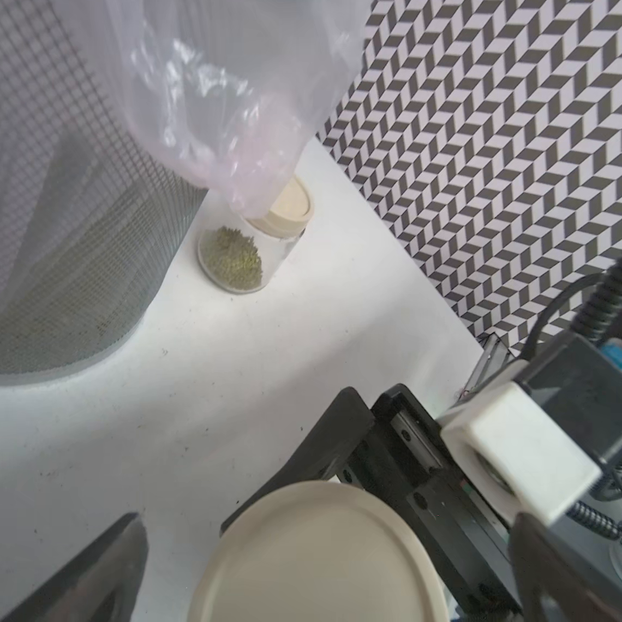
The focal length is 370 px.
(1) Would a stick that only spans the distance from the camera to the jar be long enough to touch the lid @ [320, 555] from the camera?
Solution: Yes.
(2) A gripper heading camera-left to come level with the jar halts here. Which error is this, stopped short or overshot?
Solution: Stopped short.
